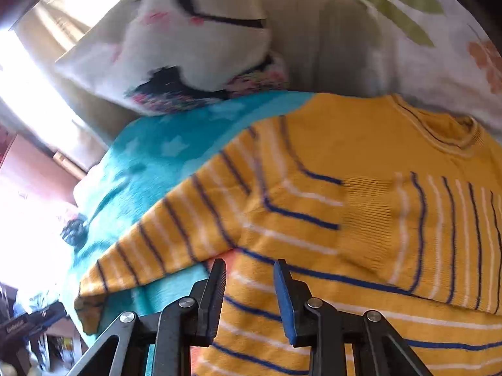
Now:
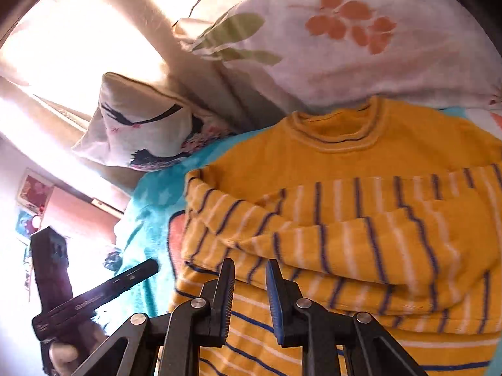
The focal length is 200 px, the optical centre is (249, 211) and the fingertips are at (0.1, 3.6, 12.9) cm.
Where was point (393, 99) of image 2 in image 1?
[484, 128]
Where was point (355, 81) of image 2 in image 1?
[465, 100]
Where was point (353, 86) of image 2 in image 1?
[461, 102]
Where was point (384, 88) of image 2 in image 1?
[479, 116]
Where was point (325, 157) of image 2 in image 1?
[438, 152]
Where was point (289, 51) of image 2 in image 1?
[443, 47]
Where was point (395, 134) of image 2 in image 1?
[483, 157]
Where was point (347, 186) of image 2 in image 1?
[465, 189]
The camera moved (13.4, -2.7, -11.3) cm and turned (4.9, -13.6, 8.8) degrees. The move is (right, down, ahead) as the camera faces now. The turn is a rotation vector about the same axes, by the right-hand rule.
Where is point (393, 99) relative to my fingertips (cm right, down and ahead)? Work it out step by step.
Same point in image 1: (484, 128)
Lens distortion: too large to triangulate
Depth: about 14.8 cm
Right of the camera: about 15.8 cm
Down from the camera: about -12.2 cm
From the fingertips = (right, down, depth) - fingertips = (15.8, -12.2, 14.8) - (0.1, 3.6, 12.9) = (15.7, -15.8, 1.9) cm
If I closed now, would that point be between the fingertips? no
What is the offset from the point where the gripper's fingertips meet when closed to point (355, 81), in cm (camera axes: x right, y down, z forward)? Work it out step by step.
Same point in image 1: (465, 100)
Lens distortion: too large to triangulate
Depth: about 15.1 cm
Right of the camera: about 10.9 cm
Down from the camera: about -13.4 cm
From the fingertips = (right, down, depth) - fingertips = (10.9, -13.4, 15.1) - (0.1, 3.6, 12.9) = (10.8, -17.0, 2.2) cm
If I closed now, would that point be between the fingertips? no
